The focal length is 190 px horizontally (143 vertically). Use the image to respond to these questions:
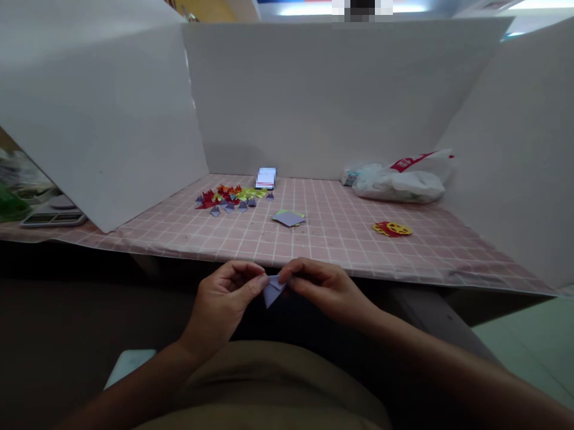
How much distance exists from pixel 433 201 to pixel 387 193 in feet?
0.60

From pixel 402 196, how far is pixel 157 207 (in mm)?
819

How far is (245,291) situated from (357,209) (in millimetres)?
539

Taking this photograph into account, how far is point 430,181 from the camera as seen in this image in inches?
25.13

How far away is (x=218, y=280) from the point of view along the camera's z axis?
0.676 ft

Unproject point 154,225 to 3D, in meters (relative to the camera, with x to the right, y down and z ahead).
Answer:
(-0.354, 0.036, 0.454)

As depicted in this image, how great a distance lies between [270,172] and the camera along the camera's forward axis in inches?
31.61

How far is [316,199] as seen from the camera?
0.70m

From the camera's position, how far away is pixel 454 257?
46.0 cm

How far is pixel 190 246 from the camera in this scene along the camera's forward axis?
15.54 inches

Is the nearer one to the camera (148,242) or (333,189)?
(148,242)

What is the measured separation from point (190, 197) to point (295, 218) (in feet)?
1.26

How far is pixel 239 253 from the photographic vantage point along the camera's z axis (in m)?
0.39

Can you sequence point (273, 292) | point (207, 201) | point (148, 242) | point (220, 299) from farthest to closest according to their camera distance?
point (207, 201) > point (148, 242) > point (273, 292) > point (220, 299)

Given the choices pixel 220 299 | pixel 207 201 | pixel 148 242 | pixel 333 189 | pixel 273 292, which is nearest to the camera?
pixel 220 299

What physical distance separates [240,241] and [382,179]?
55.5cm

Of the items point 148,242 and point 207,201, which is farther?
point 207,201

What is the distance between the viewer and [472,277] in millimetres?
407

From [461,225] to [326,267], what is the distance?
0.59 m

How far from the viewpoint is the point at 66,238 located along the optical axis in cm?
36.6

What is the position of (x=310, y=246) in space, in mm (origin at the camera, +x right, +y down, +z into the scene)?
(51, 98, 440)

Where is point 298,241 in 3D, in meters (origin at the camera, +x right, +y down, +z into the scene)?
(0.024, 0.086, 0.453)

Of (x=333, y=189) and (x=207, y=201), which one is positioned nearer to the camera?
(x=207, y=201)
